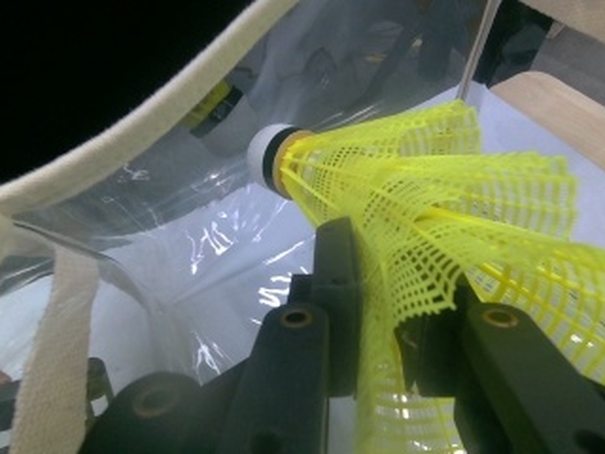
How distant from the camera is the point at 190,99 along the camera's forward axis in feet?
0.344

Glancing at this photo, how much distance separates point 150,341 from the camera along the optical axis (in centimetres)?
27.2

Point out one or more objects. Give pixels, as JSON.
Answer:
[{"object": "mesh skirt", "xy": [466, 246]}]

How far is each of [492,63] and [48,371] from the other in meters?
0.268

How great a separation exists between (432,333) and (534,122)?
1.156 ft

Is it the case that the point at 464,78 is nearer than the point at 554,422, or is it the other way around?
the point at 554,422

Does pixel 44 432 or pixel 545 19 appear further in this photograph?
pixel 545 19

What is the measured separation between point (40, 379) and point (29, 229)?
0.044 meters

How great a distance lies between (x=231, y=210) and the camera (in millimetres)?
328

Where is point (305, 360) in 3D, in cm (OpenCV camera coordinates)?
(0.1, 2.0, 6.3)

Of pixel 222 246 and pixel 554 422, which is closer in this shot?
pixel 554 422

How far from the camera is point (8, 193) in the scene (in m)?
0.088

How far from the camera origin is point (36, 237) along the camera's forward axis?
10.8cm

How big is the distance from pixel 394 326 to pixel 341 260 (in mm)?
18

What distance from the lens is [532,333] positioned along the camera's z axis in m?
0.065

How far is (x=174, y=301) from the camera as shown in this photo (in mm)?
284

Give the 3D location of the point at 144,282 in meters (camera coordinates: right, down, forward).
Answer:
(-0.110, 0.039, 0.297)

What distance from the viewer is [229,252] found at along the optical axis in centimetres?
30.5
